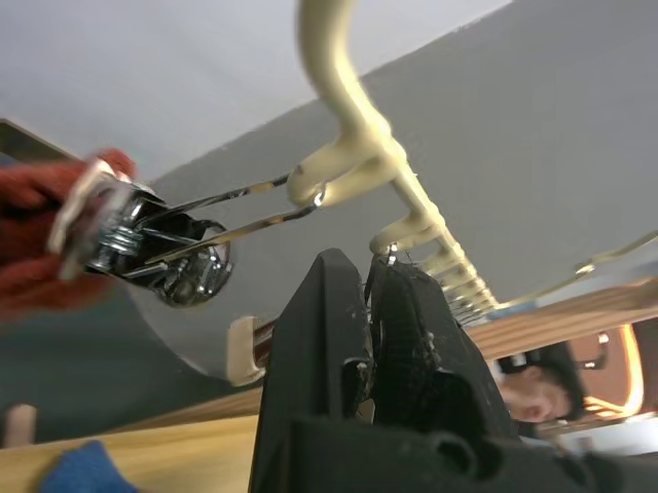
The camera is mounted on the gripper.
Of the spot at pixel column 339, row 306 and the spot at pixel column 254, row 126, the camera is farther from the spot at pixel column 254, row 126.
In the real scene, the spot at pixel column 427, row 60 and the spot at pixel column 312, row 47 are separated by 30.2 in, point to point.
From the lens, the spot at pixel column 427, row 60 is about 30.2 in away.
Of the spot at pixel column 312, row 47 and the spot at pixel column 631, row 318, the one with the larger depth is the spot at pixel column 631, row 318.
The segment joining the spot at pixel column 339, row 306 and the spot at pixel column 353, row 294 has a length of 0.2 in.
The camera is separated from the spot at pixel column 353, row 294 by 2.9 in.
